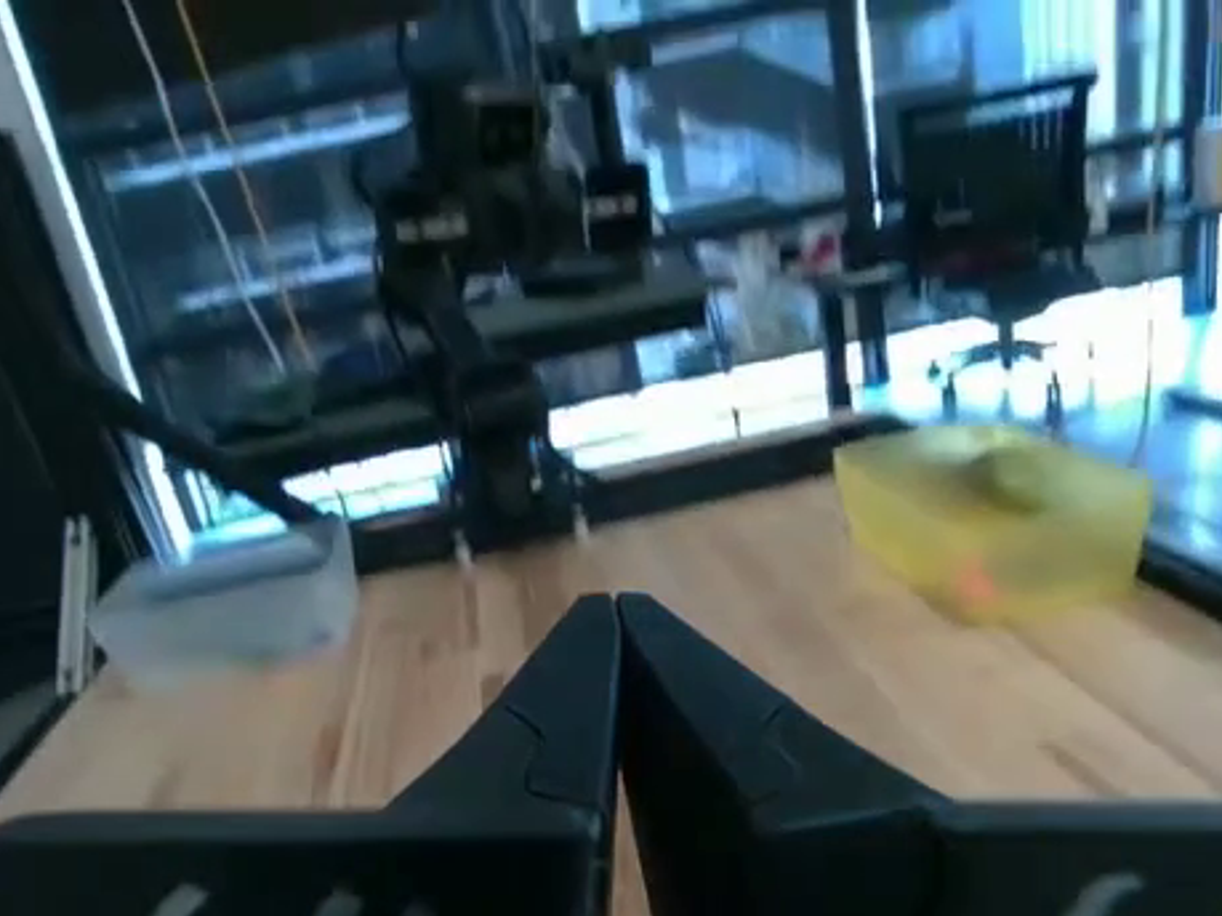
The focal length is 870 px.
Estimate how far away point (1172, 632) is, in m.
0.470
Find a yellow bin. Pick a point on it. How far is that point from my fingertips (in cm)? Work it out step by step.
Where the fingertips would meet: at (625, 627), depth ≈ 10.9 cm
Yellow bin: at (994, 568), depth ≈ 49.9 cm
Forward = object depth - fingertip depth = 49.9 - 10.9 = 39.0 cm
Right of the fingertips ≈ 25.1 cm
Down from the fingertips ≈ 3.3 cm
Total distance = √(forward² + right² + down²) = √(39.0² + 25.1² + 3.3²) = 46.5 cm
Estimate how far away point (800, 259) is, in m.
2.805
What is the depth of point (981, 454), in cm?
66.6
